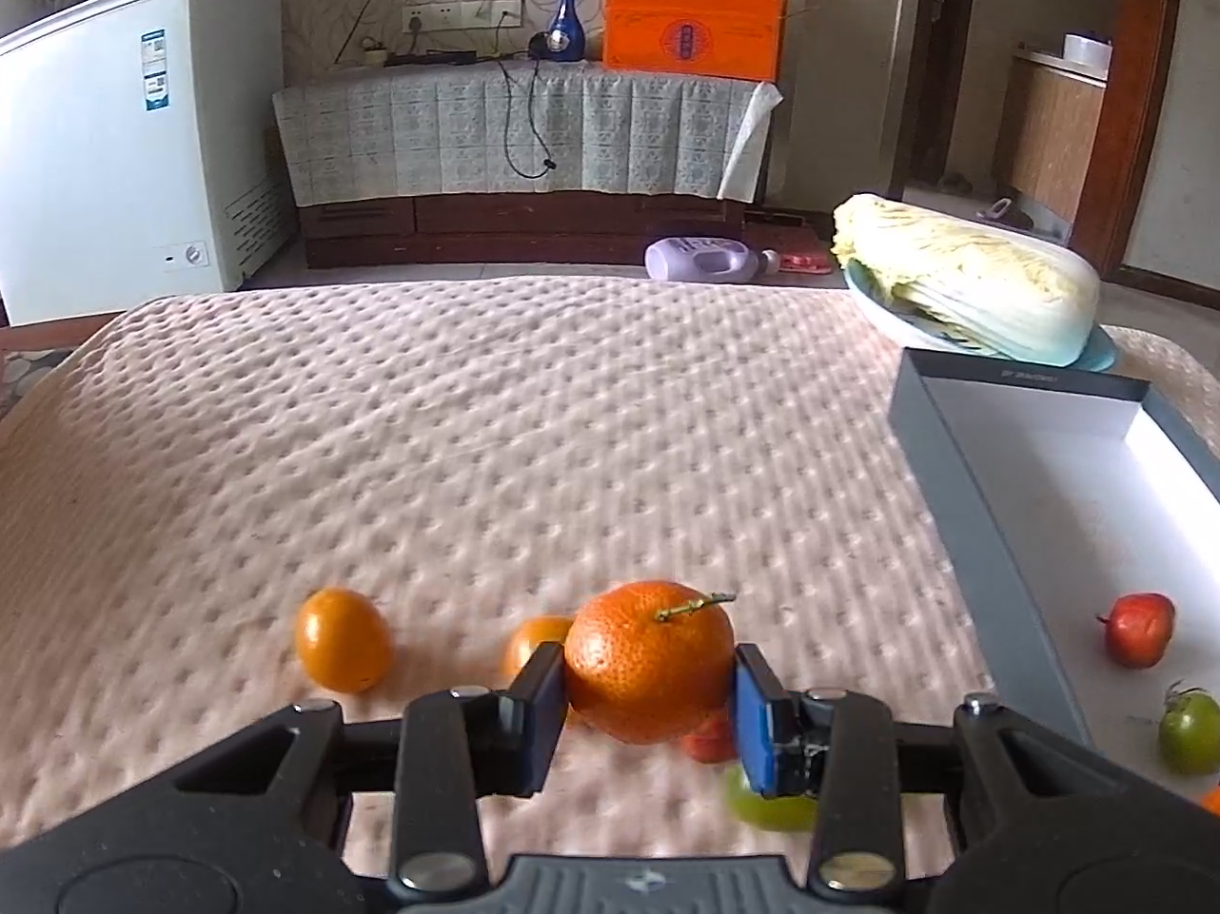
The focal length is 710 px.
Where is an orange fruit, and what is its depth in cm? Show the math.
Location: (653, 647)
Endpoints: (649, 581), (649, 743)
Span in pixels = 743 − 581 = 162 px
Actual span ≈ 3.4 cm
Distance from the camera = focal length × actual span / span in pixels = 710 × 3.4 / 162 = 14.9 cm
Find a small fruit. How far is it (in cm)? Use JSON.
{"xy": [1139, 626], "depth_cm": 21.9}
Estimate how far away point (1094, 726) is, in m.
0.214
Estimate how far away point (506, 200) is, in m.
1.617
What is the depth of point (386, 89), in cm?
142.0
